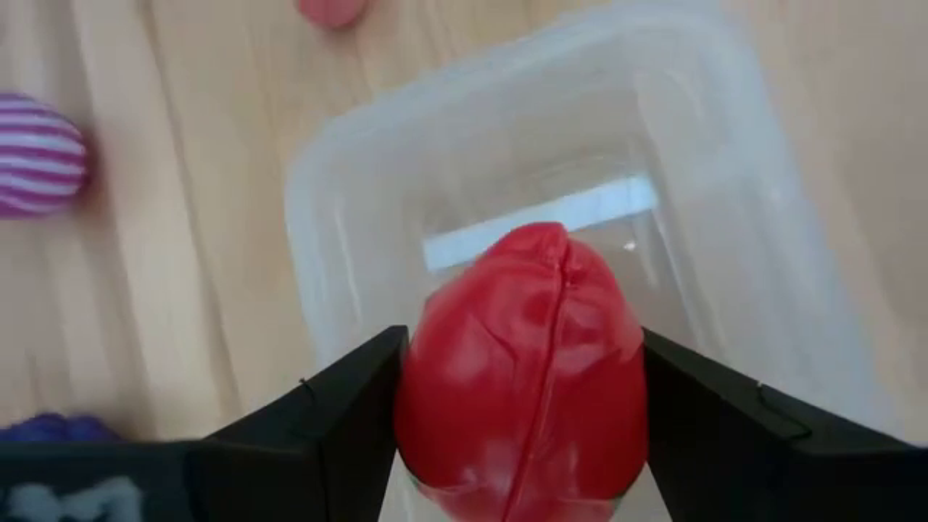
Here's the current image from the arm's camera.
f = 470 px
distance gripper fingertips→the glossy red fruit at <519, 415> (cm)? 4.0
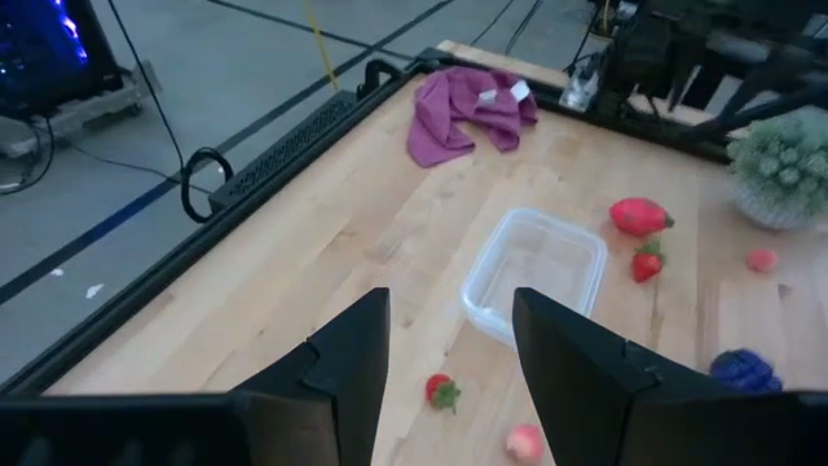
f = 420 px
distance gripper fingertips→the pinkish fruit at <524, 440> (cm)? 29.8
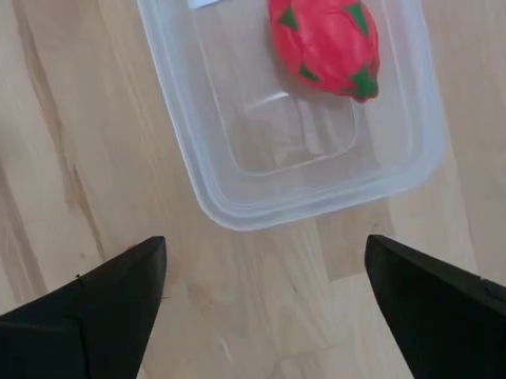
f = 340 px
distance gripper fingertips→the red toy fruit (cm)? 11.0
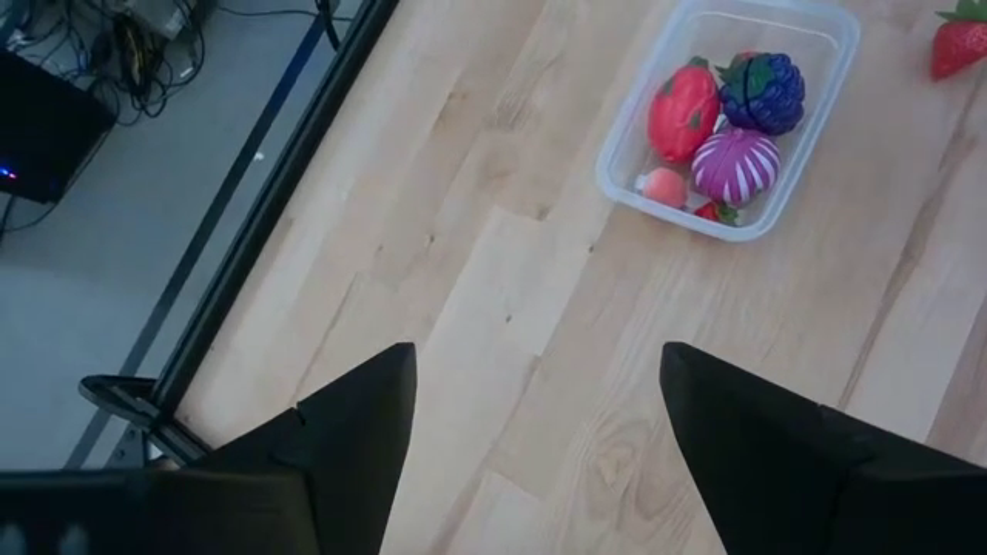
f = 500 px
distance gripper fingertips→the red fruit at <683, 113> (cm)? 29.2
